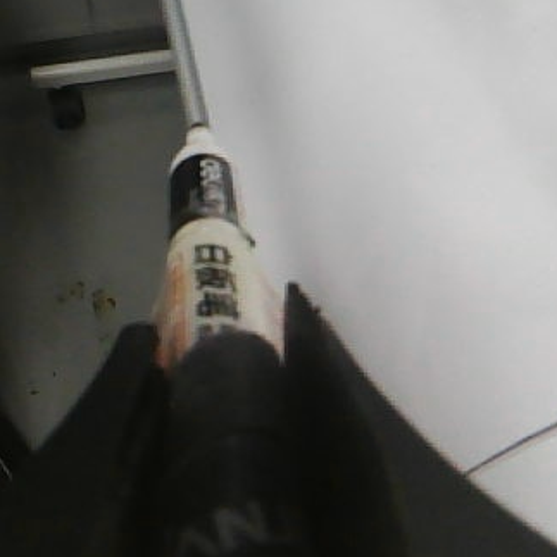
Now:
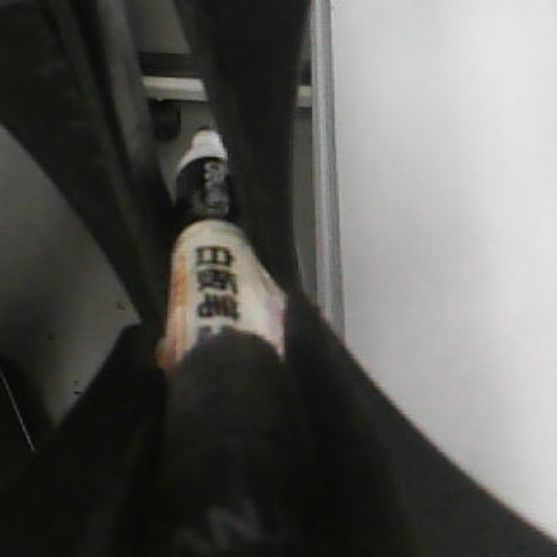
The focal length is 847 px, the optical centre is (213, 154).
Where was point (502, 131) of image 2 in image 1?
[337, 36]
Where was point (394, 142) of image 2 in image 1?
[248, 69]
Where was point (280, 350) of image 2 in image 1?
on the gripper
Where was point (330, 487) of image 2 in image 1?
on the gripper
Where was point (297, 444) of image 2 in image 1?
on the gripper
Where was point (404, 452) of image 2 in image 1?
on the gripper
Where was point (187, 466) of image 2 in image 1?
on the gripper
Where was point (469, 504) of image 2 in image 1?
on the gripper
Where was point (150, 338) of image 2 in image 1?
on the gripper
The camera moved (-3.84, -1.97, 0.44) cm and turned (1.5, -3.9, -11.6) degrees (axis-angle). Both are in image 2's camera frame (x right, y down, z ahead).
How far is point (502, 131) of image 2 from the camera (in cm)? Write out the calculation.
Match in image 1: (337, 36)
Lens distortion: small
With the camera's turn undone = (337, 36) rotated by (-1.5, 3.9, 11.6) degrees = (415, 90)
Shift in x = 415 − 502 = -87 px
Pixels from centre = 415 − 213 = 202 px
Depth = (focal length × move right − pixels from centre × move ahead) ÷ shift = (847 × (-3.84) − 202 × 0.44) ÷ (-87) = (-3252.48 − 88.88) ÷ (-87) = -3341.36 ÷ (-87) = 38.4 cm
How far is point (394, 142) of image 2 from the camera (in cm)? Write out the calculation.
Match in image 1: (248, 69)
Lens distortion: small
With the camera's turn undone = (248, 69) rotated by (-1.5, 3.9, 11.6) degrees = (320, 105)
Shift in x = 320 − 394 = -74 px
Pixels from centre = 320 − 213 = 107 px
Depth = (focal length × move right − pixels from centre × move ahead) ÷ shift = (847 × (-3.84) − 107 × 0.44) ÷ (-74) = (-3252.48 − 47.08) ÷ (-74) = -3299.56 ÷ (-74) = 44.6 cm
